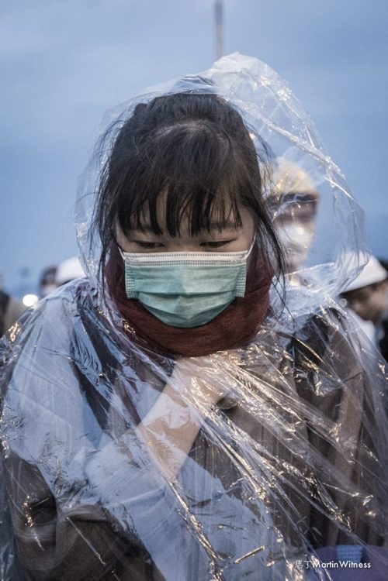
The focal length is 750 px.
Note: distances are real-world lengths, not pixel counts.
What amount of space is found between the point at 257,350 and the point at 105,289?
1.22 ft

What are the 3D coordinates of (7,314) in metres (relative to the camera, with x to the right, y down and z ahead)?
(-0.81, 0.10, 3.24)

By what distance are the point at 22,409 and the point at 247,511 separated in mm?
506

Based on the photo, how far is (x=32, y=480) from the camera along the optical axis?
4.92 feet

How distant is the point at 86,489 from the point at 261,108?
98 cm

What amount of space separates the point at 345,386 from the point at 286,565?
40cm

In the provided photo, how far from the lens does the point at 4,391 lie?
1.63 meters

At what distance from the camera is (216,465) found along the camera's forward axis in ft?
4.98

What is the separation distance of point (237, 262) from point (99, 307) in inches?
13.1

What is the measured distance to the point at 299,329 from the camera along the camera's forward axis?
172 cm

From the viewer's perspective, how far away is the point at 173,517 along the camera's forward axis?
145 centimetres

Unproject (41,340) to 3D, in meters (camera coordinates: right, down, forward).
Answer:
(-0.33, 0.11, 1.64)

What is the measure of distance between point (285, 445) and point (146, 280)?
46cm

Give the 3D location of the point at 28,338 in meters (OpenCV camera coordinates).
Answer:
(-0.37, 0.11, 1.66)

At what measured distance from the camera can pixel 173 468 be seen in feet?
4.81

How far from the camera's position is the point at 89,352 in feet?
5.34

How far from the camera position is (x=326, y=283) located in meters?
1.87

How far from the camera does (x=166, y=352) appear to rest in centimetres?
163

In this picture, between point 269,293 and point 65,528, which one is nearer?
point 65,528
